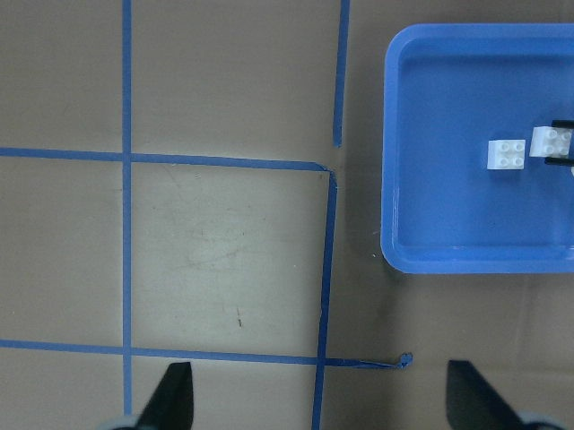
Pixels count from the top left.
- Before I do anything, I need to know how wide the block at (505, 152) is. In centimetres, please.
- around 3.7 centimetres
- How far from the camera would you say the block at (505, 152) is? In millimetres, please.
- around 452 millimetres
